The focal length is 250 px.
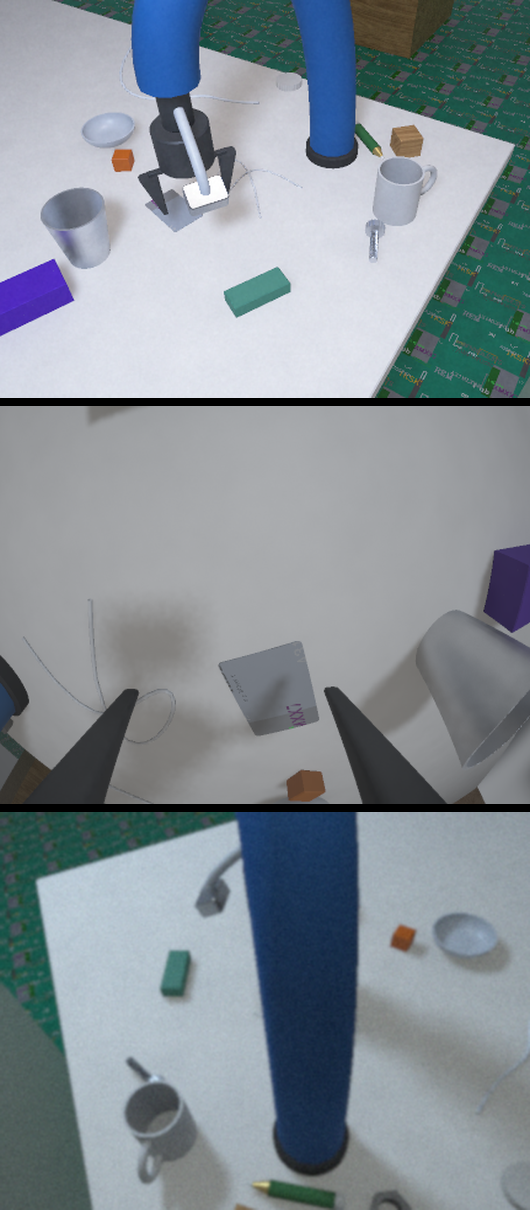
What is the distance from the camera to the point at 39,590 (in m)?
0.12

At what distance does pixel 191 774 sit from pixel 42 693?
17.8cm

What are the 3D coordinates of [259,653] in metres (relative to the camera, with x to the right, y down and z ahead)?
(-0.003, 0.029, 0.149)

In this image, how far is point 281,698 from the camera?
16.9 cm

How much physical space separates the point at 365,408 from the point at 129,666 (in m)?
0.21

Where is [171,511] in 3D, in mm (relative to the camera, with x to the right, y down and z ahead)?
(-45, -46, 109)

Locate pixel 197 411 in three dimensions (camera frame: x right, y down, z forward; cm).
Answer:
(-2.9, -9.2, 8.9)

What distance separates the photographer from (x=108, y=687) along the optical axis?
0.16 meters

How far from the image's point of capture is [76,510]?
0.10 meters

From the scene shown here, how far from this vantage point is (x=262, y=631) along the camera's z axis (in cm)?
14.3

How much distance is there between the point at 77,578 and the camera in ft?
0.39

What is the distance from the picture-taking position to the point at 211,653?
0.15 meters

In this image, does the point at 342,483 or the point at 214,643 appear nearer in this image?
the point at 342,483

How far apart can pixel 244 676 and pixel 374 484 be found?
0.452ft

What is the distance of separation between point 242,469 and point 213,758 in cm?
23.9

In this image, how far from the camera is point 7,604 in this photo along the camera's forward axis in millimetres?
118

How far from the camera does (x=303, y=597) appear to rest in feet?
0.45

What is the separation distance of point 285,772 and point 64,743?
0.27 meters

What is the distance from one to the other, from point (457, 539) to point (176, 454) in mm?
177
